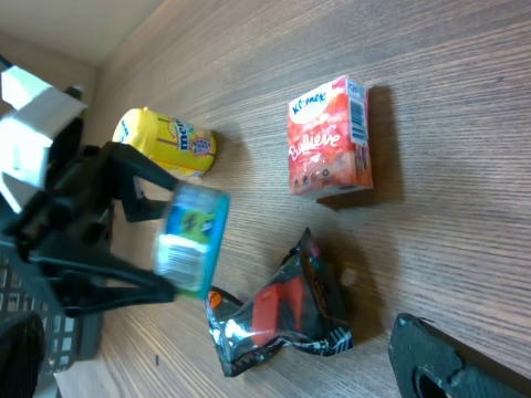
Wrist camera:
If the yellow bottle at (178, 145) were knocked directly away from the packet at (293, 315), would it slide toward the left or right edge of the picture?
left
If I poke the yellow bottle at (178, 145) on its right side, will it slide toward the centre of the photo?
no
